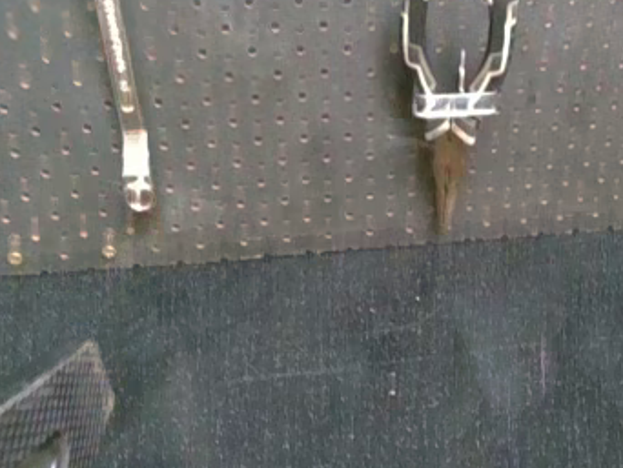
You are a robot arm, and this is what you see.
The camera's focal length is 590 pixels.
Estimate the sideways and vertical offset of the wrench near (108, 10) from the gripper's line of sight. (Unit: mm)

Left: 142 millimetres, up: 11 millimetres

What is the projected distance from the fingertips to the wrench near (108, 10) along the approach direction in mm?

204 millimetres

